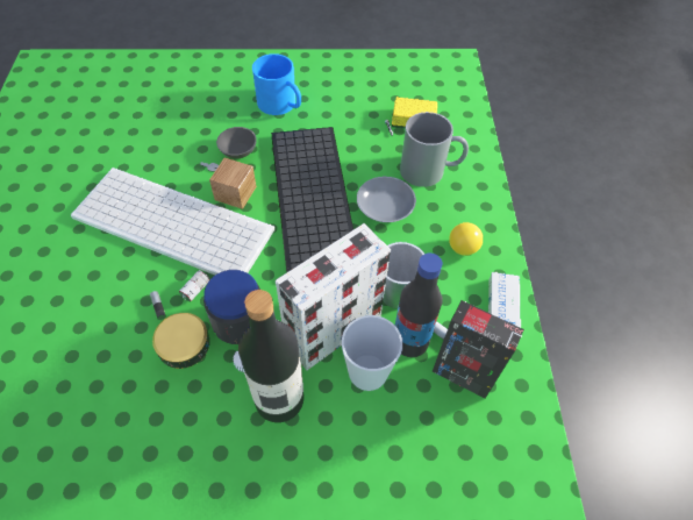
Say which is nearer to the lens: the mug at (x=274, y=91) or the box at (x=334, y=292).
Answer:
The box.
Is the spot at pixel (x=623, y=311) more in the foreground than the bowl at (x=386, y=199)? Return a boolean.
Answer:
False
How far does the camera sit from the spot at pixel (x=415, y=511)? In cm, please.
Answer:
Approximately 79.8 centimeters.
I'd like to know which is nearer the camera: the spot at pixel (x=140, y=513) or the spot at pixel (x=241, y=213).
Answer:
The spot at pixel (x=140, y=513).
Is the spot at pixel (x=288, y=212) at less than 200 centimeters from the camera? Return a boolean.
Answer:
True
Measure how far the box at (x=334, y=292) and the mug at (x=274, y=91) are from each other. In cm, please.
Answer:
Approximately 57.7 centimeters.
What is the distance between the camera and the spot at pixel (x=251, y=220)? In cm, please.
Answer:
Approximately 105.2 centimeters.
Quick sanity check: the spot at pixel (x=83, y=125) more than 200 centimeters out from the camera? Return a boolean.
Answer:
False
